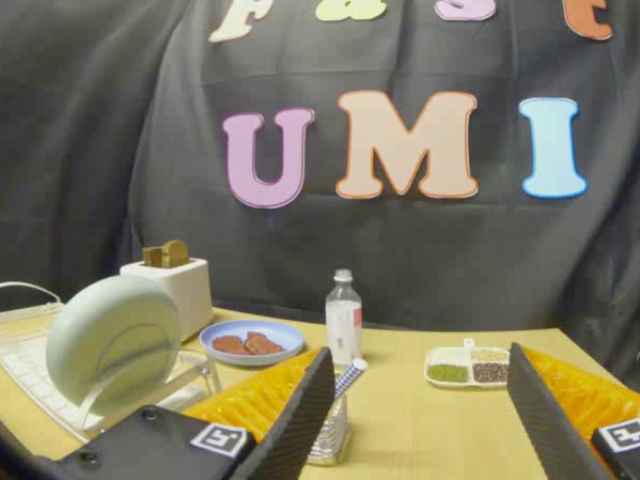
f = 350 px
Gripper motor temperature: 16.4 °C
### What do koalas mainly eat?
Koalas mainly eat eucalyptus leaves.

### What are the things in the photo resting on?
A light wood-coloured table

### Of point x=420, y=245 and point x=231, y=138, which lies nearer to the camera? Tell me briefly.
Going with point x=420, y=245.

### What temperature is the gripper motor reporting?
The gripper motor is reporting 16.4 °C.

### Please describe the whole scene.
A tabletop is set up with kitchen-style items, including a toaster, a plate of brown food, a bottle and a divided dish with small grains or seeds. A dark cloth hangs behind it with large colourful letters on it. Black and orange gripper fingers reach in from the bottom of the view.

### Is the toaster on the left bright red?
No, it's white.

### Check if the point at pixel x=350, y=373 is closer to camera than the point at pixel x=331, y=442. Return a boolean.
true

